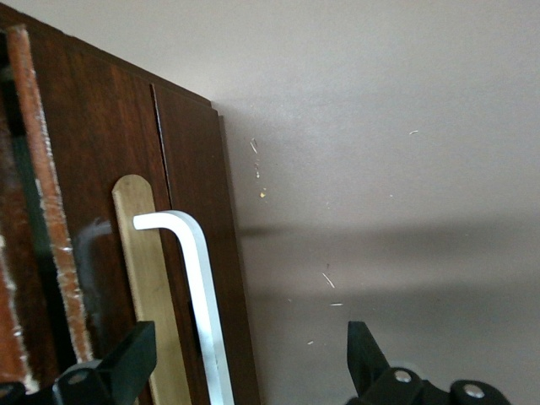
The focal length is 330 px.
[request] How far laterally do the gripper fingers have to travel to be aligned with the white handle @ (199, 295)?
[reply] Left by 0.026 m
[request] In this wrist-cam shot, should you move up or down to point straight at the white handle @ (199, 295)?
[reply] Up
